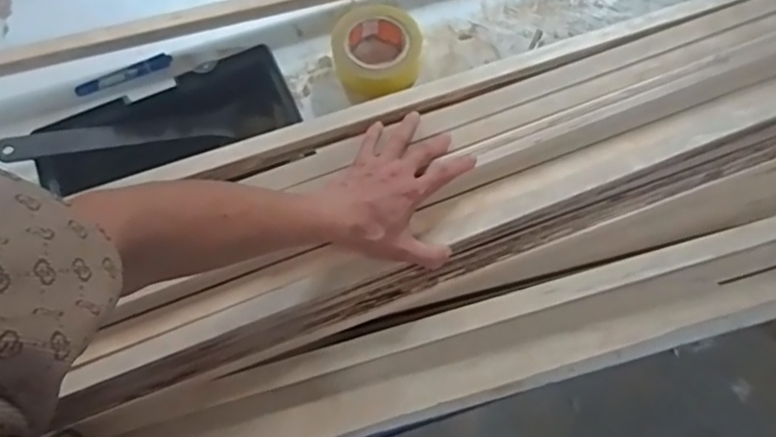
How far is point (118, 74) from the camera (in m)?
0.867
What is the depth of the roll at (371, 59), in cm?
85.2
